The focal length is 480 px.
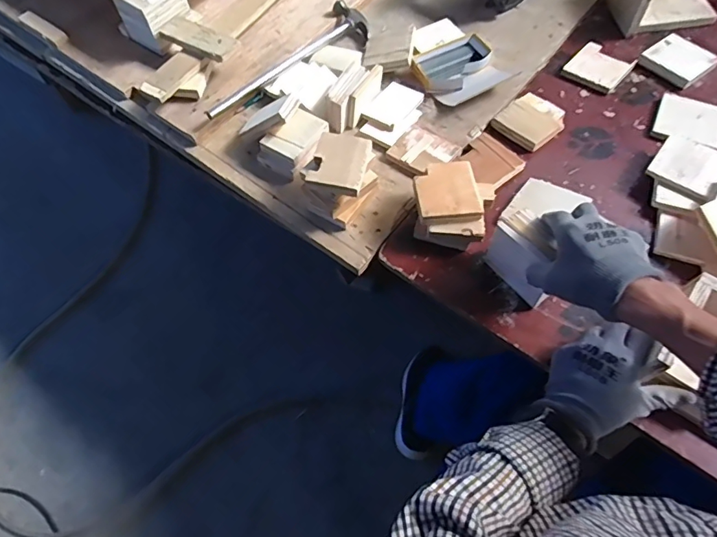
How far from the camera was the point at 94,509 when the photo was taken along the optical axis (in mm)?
1067

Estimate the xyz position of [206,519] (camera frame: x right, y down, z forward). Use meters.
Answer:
(-0.358, 0.592, 1.111)

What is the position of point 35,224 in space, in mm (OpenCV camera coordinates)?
(-1011, -139, 1441)

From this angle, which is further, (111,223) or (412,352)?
(111,223)

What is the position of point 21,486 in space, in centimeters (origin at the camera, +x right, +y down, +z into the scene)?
(-79.5, 51.7, 108.3)

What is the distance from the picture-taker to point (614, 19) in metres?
0.91

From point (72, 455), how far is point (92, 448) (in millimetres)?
47

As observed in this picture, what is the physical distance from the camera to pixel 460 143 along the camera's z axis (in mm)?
763

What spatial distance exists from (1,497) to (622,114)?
1.50 metres

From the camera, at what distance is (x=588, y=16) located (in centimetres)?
91.9

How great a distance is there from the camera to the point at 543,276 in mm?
525

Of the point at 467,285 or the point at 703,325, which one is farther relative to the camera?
the point at 467,285

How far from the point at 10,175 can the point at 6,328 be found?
51.3 cm

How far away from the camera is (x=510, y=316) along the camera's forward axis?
627 millimetres

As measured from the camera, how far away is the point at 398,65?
0.83 meters

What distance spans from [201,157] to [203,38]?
20.6cm

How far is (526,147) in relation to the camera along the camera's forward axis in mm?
766

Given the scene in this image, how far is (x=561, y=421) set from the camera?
20.27 inches

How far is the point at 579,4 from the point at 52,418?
147.6cm

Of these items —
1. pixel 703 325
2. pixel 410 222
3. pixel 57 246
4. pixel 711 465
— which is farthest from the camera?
pixel 57 246

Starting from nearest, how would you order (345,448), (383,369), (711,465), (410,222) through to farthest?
(711,465)
(410,222)
(345,448)
(383,369)

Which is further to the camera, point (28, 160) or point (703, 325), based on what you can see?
point (28, 160)

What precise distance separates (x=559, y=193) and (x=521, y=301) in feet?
0.59
